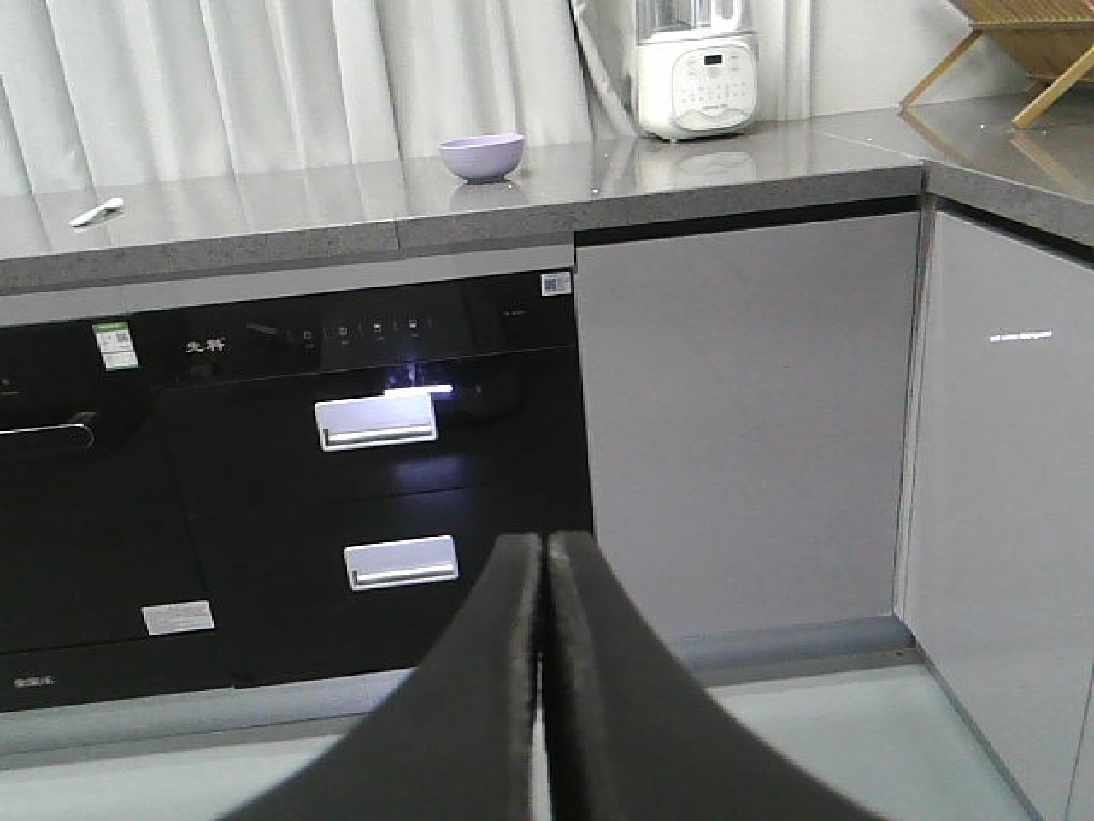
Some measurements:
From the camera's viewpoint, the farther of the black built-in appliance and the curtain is the curtain.
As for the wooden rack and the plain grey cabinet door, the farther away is the wooden rack.
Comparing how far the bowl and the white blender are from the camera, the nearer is the bowl.
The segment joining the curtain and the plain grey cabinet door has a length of 1.0 meters.
